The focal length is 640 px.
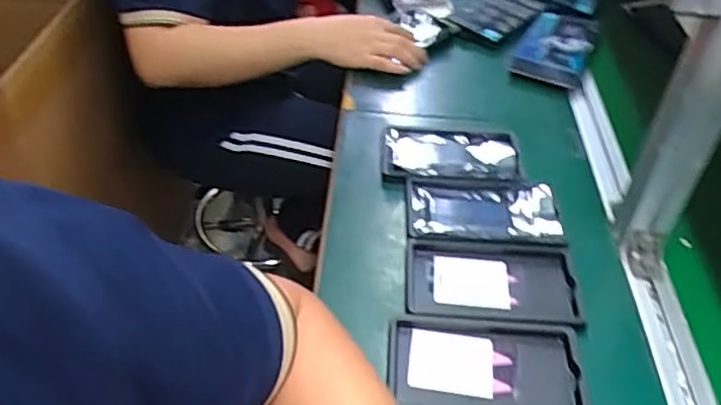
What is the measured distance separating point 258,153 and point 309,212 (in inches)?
9.74

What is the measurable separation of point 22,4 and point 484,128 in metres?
1.01

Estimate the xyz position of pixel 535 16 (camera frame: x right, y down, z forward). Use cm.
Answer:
(26.0, -27.7, 96.0)

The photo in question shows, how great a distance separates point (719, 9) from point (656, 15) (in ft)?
1.95

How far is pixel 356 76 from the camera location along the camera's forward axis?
2.836ft

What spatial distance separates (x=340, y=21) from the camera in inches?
33.13

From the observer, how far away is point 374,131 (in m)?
0.78

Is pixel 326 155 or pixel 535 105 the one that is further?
pixel 326 155

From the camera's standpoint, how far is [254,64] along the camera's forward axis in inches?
34.15

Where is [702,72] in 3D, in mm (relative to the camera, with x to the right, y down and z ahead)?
(275, -105, 519)

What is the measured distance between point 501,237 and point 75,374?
0.48 m

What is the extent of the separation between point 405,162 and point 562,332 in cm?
26.0

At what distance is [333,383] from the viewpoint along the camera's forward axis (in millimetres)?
376

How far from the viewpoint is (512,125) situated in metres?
0.77

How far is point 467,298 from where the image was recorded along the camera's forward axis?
0.59m

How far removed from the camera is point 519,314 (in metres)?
0.57

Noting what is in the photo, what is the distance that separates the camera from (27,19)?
1301 mm

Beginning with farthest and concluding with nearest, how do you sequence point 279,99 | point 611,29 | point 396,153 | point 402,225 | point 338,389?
point 279,99 > point 611,29 > point 396,153 > point 402,225 > point 338,389

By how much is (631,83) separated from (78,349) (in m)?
1.08

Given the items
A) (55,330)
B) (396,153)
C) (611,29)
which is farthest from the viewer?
(611,29)

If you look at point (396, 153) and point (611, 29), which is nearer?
point (396, 153)

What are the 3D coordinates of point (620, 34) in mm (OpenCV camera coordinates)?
(409, -264, 1016)

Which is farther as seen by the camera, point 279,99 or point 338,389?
point 279,99
